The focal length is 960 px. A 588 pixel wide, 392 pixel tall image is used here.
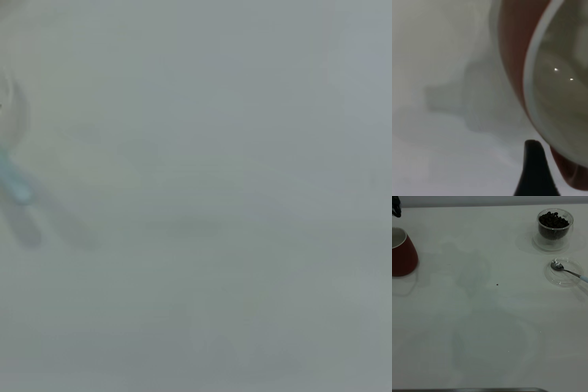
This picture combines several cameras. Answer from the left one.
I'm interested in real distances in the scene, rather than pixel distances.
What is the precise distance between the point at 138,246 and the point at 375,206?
0.141 meters

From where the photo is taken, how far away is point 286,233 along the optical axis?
551 millimetres

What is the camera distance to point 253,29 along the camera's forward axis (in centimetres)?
63.6

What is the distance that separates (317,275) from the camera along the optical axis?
53.8 cm

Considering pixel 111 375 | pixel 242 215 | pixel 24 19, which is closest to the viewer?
pixel 111 375

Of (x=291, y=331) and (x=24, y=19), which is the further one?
(x=24, y=19)

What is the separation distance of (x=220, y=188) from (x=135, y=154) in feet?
0.181

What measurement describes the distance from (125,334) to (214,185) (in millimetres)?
110

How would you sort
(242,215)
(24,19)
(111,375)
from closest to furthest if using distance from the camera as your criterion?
(111,375)
(242,215)
(24,19)

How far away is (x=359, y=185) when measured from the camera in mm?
575

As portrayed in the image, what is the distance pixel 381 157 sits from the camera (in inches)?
23.17

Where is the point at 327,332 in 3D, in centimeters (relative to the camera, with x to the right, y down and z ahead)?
(7.1, 7.3, 51.9)

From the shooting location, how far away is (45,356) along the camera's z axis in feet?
1.617

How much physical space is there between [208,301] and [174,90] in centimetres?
14.7

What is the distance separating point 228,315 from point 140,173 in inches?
4.07

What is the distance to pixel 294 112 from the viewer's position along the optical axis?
60.1cm

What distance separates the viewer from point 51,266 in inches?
20.59

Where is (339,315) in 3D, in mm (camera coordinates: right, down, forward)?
(77, 65, 525)

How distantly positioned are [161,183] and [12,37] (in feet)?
0.475

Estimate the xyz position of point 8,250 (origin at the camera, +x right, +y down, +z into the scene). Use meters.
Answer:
(-0.104, 0.030, 0.526)

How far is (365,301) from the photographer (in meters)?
0.532

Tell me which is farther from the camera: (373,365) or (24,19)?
(24,19)

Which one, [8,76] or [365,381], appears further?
[8,76]
